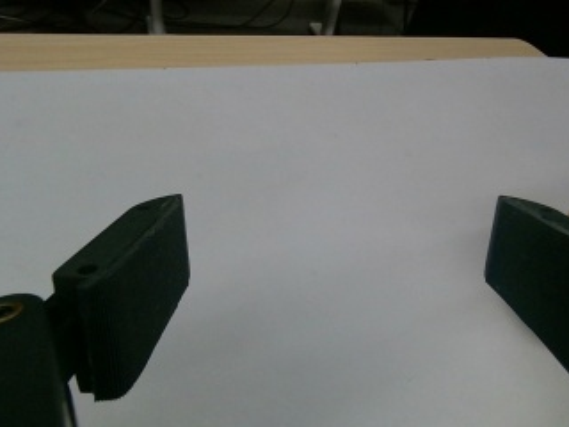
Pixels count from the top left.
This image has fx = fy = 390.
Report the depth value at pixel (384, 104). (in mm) Around 374 millimeters.
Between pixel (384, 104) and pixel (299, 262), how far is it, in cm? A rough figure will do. My estimate is 21 centimeters.
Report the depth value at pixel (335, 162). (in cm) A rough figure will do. Maybe 31 centimeters.
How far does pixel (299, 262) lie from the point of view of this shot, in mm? About 240 millimeters.
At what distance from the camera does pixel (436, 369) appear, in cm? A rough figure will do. Approximately 21 centimeters.
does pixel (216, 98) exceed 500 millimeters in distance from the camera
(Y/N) N.
